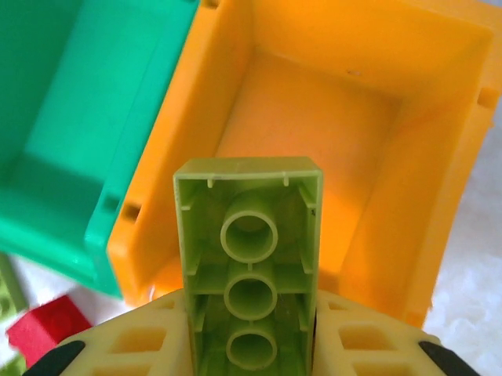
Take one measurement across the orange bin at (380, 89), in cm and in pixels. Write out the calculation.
Real size ≈ 12.4 cm
Edge pixels: (149, 140), (472, 164)
Apparent size = √((472 - 149)² + (164 - 140)²) = 324 px
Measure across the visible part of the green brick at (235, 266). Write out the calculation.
Real size ≈ 3.2 cm
Edge pixels: (183, 266), (318, 266)
Apparent size = 318 - 183 = 135 px
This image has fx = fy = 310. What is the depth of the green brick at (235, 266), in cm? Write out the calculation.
Depth = focal length · real size / apparent size = 310 · 3.2 / 135 = 7.3 cm
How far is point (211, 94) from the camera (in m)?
0.147
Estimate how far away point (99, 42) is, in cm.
20.4
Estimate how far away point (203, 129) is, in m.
0.154
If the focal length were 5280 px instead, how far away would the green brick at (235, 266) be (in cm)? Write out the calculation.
Depth = focal length · real size / apparent size = 5280 · 3.2 / 135 = 125.2 cm
